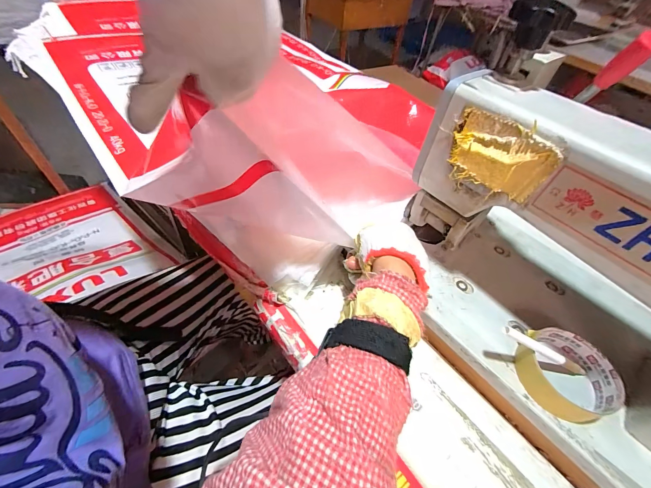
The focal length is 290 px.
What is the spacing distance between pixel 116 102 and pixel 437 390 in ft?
2.646

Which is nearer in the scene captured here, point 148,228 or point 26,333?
point 26,333

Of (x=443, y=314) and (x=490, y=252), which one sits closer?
(x=443, y=314)

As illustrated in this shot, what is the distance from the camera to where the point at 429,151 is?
31.0cm

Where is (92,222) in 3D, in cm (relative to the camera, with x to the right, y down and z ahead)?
(-90.0, -8.2, 113.1)

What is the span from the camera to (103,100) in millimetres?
558

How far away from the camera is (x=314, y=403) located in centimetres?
18.6

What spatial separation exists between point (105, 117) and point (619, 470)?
81.3 centimetres

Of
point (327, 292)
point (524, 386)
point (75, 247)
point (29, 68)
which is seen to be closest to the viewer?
point (524, 386)

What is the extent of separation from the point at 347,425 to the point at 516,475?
247 millimetres

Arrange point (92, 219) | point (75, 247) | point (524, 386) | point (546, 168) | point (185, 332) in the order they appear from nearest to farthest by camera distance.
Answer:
point (546, 168)
point (524, 386)
point (185, 332)
point (75, 247)
point (92, 219)

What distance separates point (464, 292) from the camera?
1.185 ft

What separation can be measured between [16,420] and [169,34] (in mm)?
218

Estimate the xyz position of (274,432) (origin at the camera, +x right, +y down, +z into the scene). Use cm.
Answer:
(-3.2, 11.9, 18.4)

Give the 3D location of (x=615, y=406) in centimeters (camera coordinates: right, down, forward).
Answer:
(26.3, 14.7, 26.6)

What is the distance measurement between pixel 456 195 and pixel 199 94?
260 mm

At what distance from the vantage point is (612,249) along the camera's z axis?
0.745 ft

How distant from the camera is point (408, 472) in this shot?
0.275 m

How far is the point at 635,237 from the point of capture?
214mm

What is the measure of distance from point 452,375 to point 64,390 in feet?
1.162

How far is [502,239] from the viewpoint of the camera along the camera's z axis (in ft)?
1.408

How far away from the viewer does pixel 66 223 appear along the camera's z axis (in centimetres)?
111.0

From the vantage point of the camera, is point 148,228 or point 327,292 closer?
point 327,292
